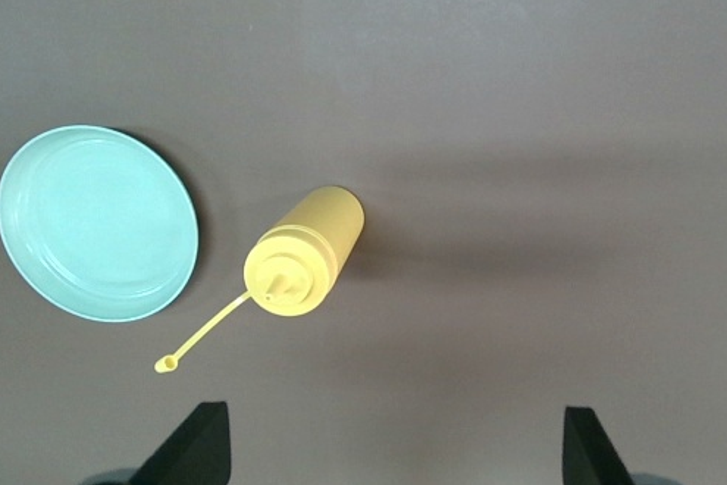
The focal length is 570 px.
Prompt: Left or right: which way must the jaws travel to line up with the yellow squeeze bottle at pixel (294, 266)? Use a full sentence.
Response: To line up with the yellow squeeze bottle at pixel (294, 266), the gripper must shift left.

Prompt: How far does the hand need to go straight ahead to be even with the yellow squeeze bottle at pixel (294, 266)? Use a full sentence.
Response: Projected onto the approach axis, the distance from the fingertips to the yellow squeeze bottle at pixel (294, 266) comes to 9.0 inches.

